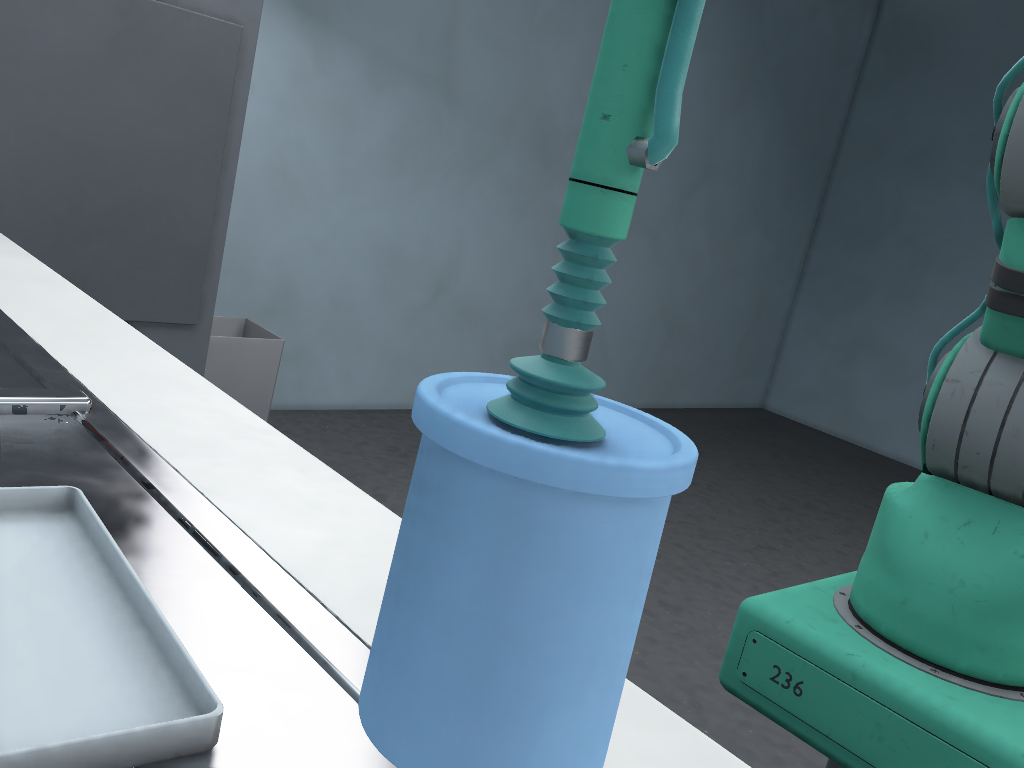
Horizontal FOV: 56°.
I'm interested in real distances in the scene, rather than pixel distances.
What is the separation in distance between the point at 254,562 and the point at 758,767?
191.7 centimetres

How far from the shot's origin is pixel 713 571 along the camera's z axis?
331.4 centimetres

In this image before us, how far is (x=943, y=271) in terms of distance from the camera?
5.641 meters

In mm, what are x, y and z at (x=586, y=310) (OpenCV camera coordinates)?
(19, -19, 245)

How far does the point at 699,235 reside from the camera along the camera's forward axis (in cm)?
549.2

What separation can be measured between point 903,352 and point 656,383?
1.544 meters

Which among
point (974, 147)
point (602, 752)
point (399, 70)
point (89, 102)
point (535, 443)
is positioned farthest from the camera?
point (974, 147)

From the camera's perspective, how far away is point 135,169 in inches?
74.23

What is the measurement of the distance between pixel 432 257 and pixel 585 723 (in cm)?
409.5

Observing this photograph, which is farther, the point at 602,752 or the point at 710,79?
the point at 710,79

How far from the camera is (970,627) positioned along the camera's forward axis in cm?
65.9

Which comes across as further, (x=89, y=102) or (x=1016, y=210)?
(x=89, y=102)

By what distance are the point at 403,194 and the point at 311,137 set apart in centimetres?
50.3

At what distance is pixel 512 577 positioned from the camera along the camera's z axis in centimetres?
24.0

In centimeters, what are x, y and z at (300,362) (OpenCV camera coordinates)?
(-88.5, -9.0, 399.8)

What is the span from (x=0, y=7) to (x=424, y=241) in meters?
2.619

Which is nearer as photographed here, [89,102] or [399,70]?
[89,102]

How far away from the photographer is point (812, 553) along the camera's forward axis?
12.288 ft

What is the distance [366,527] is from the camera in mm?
675

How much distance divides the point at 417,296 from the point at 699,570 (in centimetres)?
179.5

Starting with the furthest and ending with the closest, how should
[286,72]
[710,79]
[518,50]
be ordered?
[710,79]
[518,50]
[286,72]

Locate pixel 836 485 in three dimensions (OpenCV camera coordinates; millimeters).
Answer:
(1661, 520, 4889)

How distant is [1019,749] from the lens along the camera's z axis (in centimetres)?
58.8
